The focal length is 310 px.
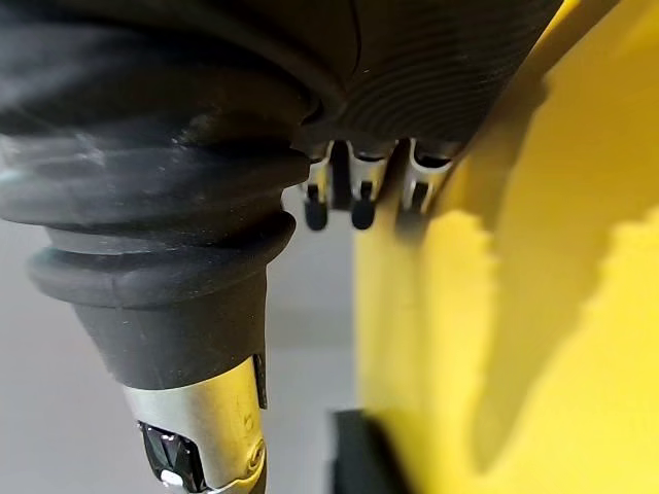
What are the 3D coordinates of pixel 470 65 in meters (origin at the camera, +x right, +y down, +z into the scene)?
(0.034, -0.045, 0.071)

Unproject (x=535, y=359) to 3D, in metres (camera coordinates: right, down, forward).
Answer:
(0.066, 0.031, 0.096)

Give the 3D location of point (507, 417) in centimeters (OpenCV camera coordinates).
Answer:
(6.3, 5.3, 10.6)

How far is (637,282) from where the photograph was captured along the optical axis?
0.06 metres

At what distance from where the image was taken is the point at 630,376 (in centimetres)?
6.6

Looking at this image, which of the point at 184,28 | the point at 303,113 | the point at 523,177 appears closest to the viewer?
the point at 184,28

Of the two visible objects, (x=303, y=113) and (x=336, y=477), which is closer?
(x=303, y=113)

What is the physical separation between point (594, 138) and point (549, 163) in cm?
1.5

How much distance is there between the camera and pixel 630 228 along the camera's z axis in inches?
2.57

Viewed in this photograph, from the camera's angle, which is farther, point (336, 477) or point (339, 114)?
point (336, 477)

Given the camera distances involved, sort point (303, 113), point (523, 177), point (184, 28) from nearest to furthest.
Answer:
point (184, 28)
point (303, 113)
point (523, 177)

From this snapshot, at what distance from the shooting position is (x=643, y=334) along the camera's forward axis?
0.06m

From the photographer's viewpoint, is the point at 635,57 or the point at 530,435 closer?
the point at 635,57

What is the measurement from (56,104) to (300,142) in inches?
2.45

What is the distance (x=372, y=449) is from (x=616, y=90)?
138 millimetres

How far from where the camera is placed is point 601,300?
0.237 feet

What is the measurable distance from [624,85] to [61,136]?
0.346 feet

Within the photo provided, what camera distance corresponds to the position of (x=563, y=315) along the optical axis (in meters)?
0.09

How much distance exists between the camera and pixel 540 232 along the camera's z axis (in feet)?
0.31

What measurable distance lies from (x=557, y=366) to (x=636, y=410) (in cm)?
2.3

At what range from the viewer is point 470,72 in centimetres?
7.3

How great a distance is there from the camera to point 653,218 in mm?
62

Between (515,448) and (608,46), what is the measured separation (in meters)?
0.12
